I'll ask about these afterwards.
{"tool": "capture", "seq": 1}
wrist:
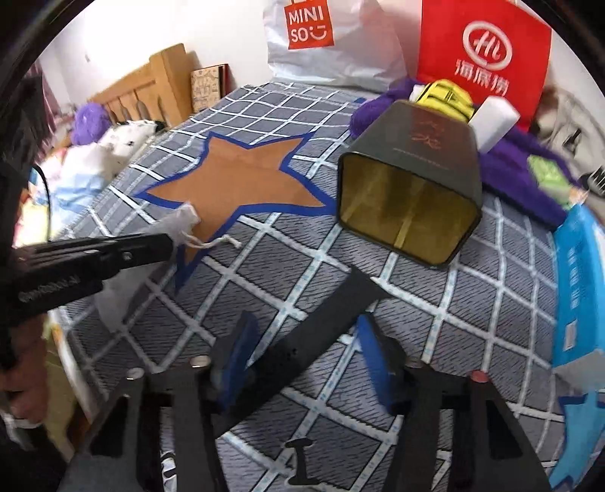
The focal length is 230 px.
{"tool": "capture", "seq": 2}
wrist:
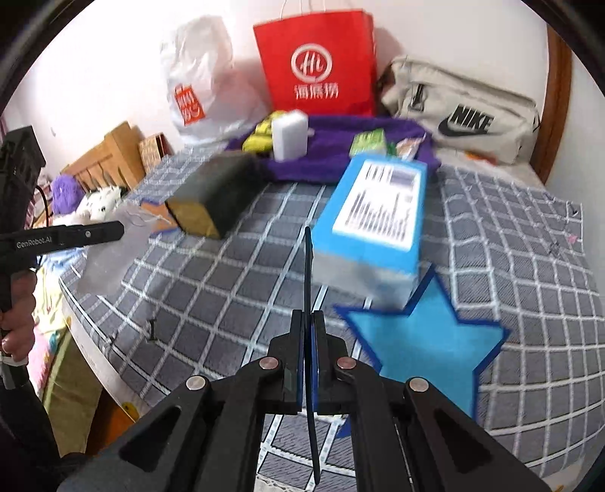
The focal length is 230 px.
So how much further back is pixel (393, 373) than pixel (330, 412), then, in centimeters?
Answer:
9.2 centimetres.
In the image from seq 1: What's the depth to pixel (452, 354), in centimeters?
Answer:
10.7 centimetres.
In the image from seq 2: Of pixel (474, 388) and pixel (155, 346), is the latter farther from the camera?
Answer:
Yes.
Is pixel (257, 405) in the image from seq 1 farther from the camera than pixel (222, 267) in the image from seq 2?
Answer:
No.
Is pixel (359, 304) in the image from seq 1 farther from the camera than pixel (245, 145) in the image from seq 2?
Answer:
No.
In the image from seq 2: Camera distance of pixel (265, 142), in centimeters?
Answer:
34.7 centimetres.
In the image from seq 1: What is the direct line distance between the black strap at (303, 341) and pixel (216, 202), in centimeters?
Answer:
12.8 centimetres.
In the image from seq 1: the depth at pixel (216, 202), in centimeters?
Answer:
17.5 centimetres.
